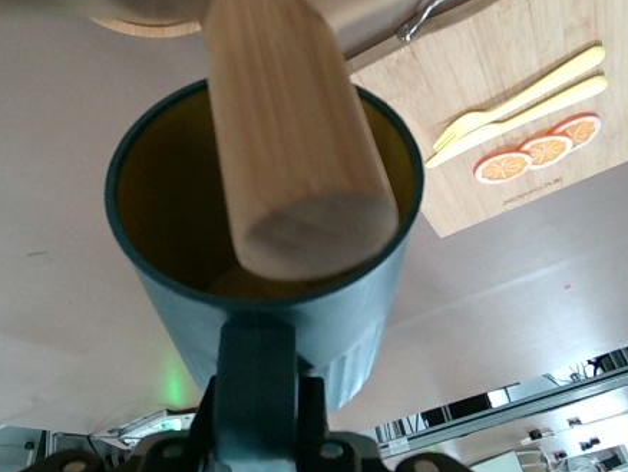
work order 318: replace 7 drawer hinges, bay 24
[request] how much further is the cup near [167, 213] than pixel [308, 319] from the cam
Use cm. A rough figure will do. Answer in JSON.
[reply] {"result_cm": 4}
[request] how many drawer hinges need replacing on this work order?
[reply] the work order calls for 7 drawer hinges.
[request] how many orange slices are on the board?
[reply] three
[request] What is the Euclidean distance between the cup near [167, 213] and pixel [308, 319] (cm)? A rough figure will do. Answer in JSON.
[reply] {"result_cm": 7}
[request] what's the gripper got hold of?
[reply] the handle of a blue-green mug
[request] How far away does pixel [39, 3] sit from the point where this was shot (cm)? A rough figure will do. Answer in JSON.
[reply] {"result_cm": 8}
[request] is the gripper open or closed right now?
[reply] closed on a handle
